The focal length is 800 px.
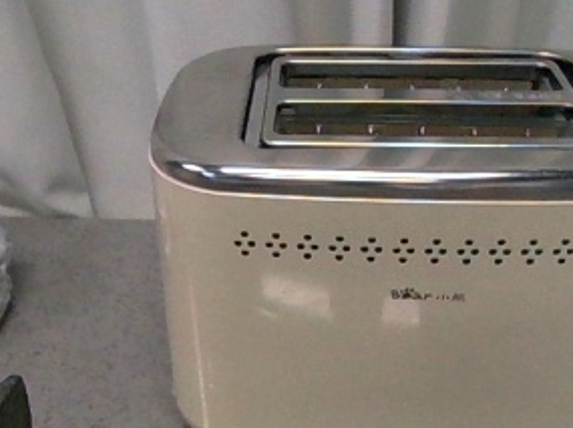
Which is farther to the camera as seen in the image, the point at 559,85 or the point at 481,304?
the point at 559,85

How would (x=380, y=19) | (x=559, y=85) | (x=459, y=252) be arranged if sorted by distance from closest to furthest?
(x=459, y=252)
(x=559, y=85)
(x=380, y=19)

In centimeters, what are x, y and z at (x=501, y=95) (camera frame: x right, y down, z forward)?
(10.8, -6.0, 40.5)

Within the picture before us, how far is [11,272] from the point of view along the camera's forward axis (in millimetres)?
568

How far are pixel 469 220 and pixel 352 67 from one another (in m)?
0.136

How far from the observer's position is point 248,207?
13.01 inches

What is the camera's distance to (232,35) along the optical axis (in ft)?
1.787

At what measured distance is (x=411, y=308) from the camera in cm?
35.4

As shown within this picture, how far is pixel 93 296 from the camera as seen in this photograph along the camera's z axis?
0.546 m

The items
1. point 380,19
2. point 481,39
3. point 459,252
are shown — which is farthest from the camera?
point 481,39

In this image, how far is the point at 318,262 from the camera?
0.342m

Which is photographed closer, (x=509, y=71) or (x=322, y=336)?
(x=322, y=336)

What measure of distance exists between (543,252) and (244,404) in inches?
6.27

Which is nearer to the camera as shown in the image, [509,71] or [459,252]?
[459,252]

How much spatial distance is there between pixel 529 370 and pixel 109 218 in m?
0.384

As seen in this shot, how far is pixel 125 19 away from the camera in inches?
22.56

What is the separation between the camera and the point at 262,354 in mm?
372

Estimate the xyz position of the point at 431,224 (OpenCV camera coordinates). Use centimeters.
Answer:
(6.0, 0.4, 33.2)

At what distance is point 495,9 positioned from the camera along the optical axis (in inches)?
23.26

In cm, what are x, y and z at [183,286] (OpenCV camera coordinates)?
(-4.7, 3.3, 36.4)

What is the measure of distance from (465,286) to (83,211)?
1.248 feet

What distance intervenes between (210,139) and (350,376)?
12.9 cm

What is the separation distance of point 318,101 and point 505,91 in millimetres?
101
